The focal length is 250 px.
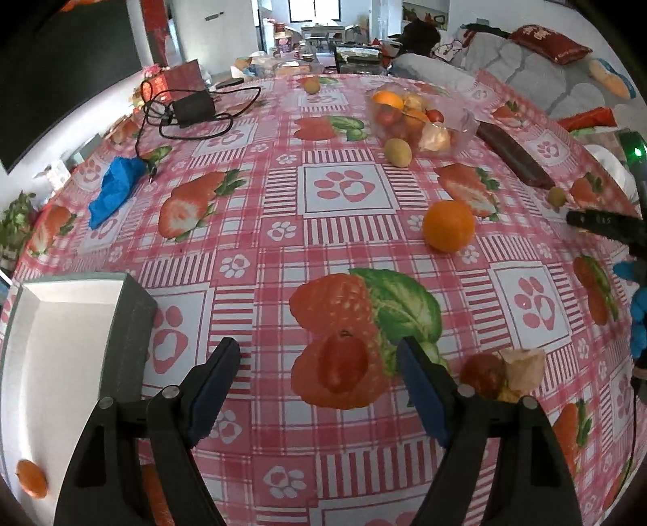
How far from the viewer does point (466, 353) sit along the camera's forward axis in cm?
11.4

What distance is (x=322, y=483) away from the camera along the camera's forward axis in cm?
8.5

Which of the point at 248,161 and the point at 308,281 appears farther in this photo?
the point at 248,161

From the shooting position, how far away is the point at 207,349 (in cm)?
12.2

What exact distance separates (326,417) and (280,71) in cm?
93.9

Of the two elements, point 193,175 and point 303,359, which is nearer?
point 303,359

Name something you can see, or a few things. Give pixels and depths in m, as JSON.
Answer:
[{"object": "white box", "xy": [130, 324], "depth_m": 0.109}, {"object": "cherry tomato", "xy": [344, 364], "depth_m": 0.117}, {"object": "larger orange", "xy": [449, 227], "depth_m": 0.131}]

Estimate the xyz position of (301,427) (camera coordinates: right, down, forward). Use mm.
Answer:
(-7, 71, 101)

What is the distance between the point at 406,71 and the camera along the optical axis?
153.0 cm

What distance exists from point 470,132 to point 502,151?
0.093 metres

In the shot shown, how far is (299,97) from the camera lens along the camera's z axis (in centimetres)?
33.0

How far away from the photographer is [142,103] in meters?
1.474

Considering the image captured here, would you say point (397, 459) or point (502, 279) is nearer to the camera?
point (397, 459)

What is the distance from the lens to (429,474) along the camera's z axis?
8.2 cm

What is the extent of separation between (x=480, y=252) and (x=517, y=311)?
0.051 meters

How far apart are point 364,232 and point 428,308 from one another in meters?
0.065

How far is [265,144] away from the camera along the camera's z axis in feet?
0.769

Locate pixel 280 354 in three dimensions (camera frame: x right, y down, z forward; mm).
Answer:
(-19, 40, 121)
